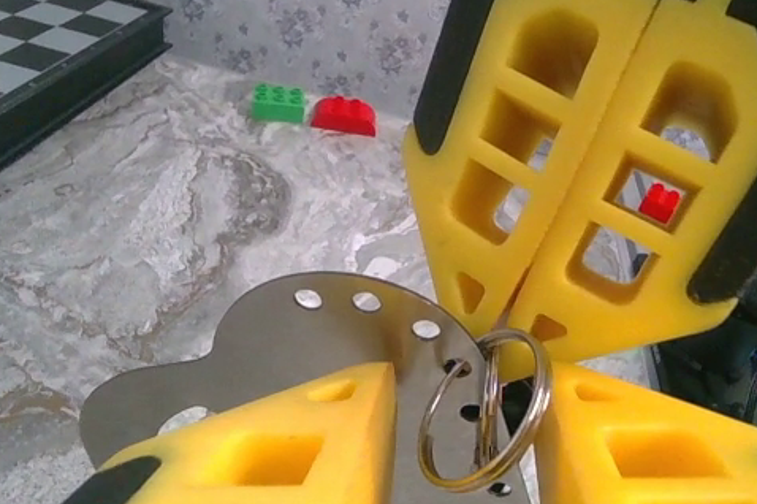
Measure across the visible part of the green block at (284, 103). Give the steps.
True size ≈ 4.8 cm
Opposite edges: (252, 101), (304, 105)
Apparent size = √((304 − 252)² + (105 − 101)²) = 52 px
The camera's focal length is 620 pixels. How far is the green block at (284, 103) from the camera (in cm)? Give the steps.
Distance from the camera = focal length × true size ÷ apparent size = 620 × 4.8 ÷ 52 = 57.2 cm
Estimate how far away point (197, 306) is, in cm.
39.2
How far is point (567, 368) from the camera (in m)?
0.08
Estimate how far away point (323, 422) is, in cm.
7.2
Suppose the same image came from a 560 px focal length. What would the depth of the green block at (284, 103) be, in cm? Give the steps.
Distance from the camera = focal length × true size ÷ apparent size = 560 × 4.8 ÷ 52 = 51.7 cm
